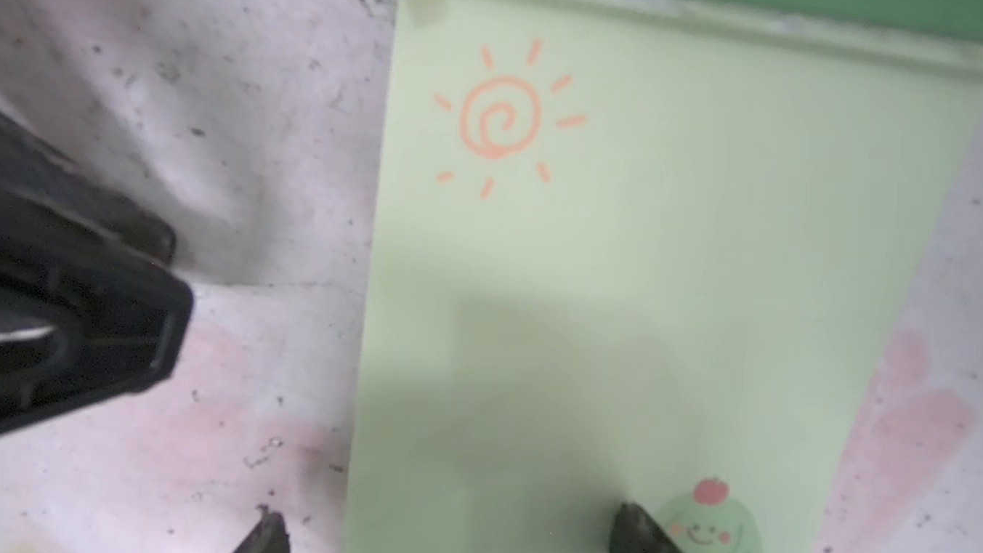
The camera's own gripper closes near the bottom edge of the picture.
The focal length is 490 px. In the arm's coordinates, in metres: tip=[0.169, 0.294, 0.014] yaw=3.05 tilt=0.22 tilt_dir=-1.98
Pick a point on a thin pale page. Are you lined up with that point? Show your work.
Thin pale page: pixel (666, 176)
Spot straight below the gripper: (447, 541)
Offset right in the picture: about 0.033 m
Offset up in the picture: about 0.066 m
Picture right, in the arm's axes = (cos(yaw), sin(yaw)) = (cos(3.05), sin(3.05)) = (-0.996, 0.091)
Picture up, in the arm's axes = (-sin(yaw), cos(yaw)) = (-0.091, -0.996)
Move = offset right * picture right + offset up * picture up = 0.033 * (-0.996, 0.091) + 0.066 * (-0.091, -0.996) = (-0.039, -0.063) m
New position = tip + move = (0.169, 0.294) + (-0.039, -0.063) = (0.130, 0.231) m
Distance to move = sqrt((-0.039)^2 + (-0.063)^2) = 0.074 m
Lined up (within 0.02 m)? 0.074 >= 0.02, so no
